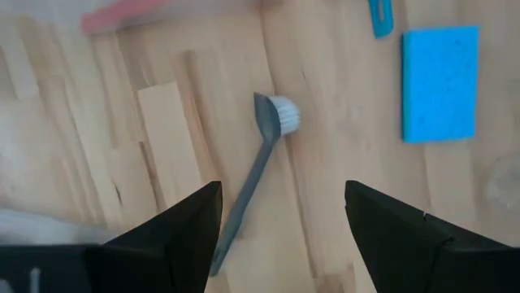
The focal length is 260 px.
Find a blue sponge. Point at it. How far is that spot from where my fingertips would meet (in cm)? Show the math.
Where the fingertips would meet: at (286, 195), depth: about 11.0 cm
Blue sponge: at (439, 49), depth: about 23.9 cm
Ahead = object depth - fingertip depth = 23.9 - 11.0 = 12.9 cm
Right of the fingertips: about 15.3 cm
Down from the fingertips: about -11.0 cm
Distance = sqrt(ahead^2 + right^2 + down^2) = sqrt(12.9^2 + 15.3^2 + (-11.0)^2) = 22.8 cm
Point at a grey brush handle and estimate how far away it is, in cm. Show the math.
Location: (233, 222)
Opposite edges: (211, 275), (267, 142)
Apparent size = sqrt((267 - 211)^2 + (275 - 142)^2) = 144 px
Real size: about 15.9 cm
Distance from the camera = focal length * real size / apparent size = 260 * 15.9 / 144 = 28.7 cm
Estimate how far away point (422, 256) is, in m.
0.063
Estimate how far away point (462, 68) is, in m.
0.241
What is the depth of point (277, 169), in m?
0.272
